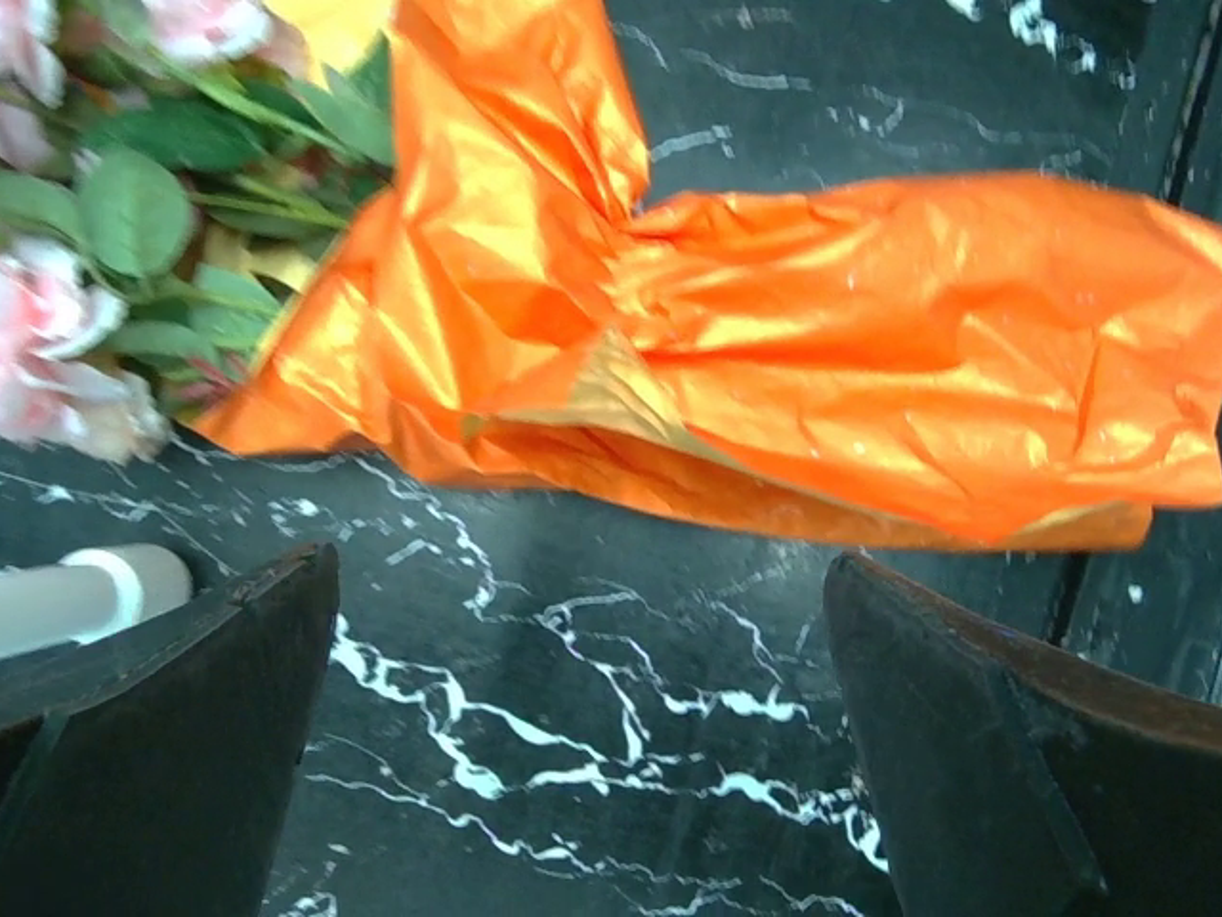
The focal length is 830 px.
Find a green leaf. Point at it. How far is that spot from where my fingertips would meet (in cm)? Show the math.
Where the fingertips would meet: pixel (577, 564), depth ≈ 14.9 cm
Green leaf: pixel (136, 209), depth ≈ 25.7 cm
Forward = object depth - fingertip depth = 25.7 - 14.9 = 10.8 cm
Right of the fingertips ≈ -14.0 cm
Down from the fingertips ≈ -9.9 cm
Total distance = √(forward² + right² + down²) = √(10.8² + (-14.0)² + (-9.9)²) = 20.3 cm
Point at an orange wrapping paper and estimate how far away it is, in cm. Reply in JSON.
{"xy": [894, 363], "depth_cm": 26.5}
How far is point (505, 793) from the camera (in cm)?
33.4
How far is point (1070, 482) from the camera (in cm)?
25.4
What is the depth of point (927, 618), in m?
0.106
